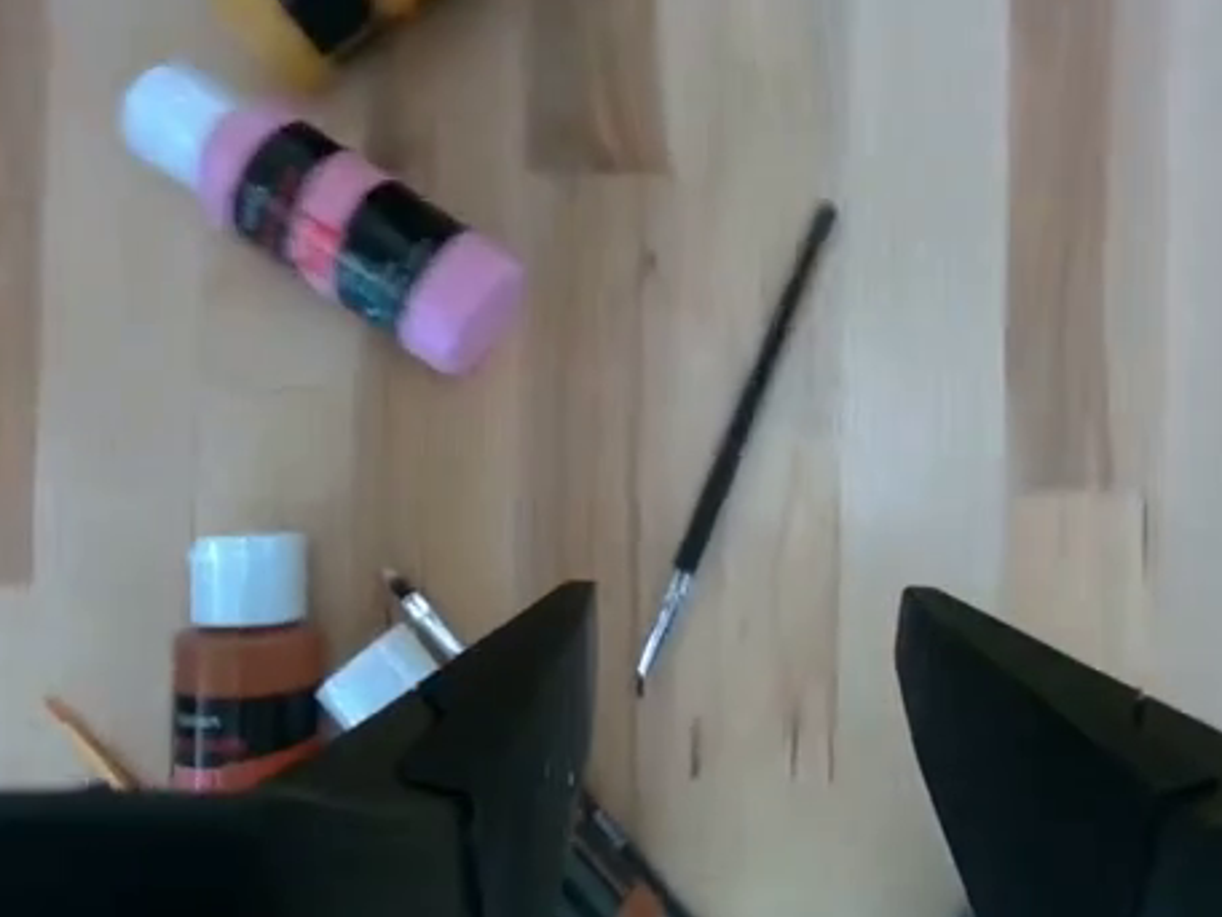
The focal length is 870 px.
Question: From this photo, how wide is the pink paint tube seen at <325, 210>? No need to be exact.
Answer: Something like 3 centimetres.

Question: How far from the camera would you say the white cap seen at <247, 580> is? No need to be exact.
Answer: Looks like 21 centimetres.

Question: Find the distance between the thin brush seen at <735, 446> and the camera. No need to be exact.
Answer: Roughly 23 centimetres.

